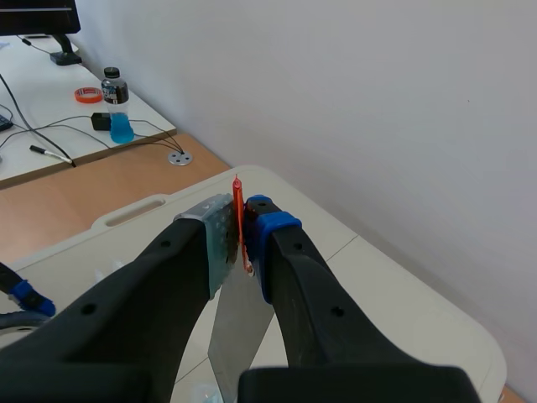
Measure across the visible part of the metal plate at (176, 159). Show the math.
True size ≈ 7.3 cm
Opposite edges: (168, 159), (192, 157)
Apparent size = √((192 - 168)² + (159 - 157)²) = 24 px
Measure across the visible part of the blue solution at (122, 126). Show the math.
True size ≈ 8.9 cm
Opposite edges: (122, 113), (122, 143)
Apparent size = 143 - 113 = 30 px
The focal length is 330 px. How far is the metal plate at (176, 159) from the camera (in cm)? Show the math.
Distance = focal length · true size / apparent size = 330 · 7.3 / 24 = 100.4 cm
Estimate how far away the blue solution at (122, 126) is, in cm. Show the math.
Distance = focal length · true size / apparent size = 330 · 8.9 / 30 = 97.9 cm
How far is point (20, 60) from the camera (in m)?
1.307
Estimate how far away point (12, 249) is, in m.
0.701
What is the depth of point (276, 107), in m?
0.788
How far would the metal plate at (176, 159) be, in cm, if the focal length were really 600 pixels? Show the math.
Distance = focal length · true size / apparent size = 600 · 7.3 / 24 = 182.5 cm
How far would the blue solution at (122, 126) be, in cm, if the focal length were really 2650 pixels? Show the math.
Distance = focal length · true size / apparent size = 2650 · 8.9 / 30 = 786.2 cm
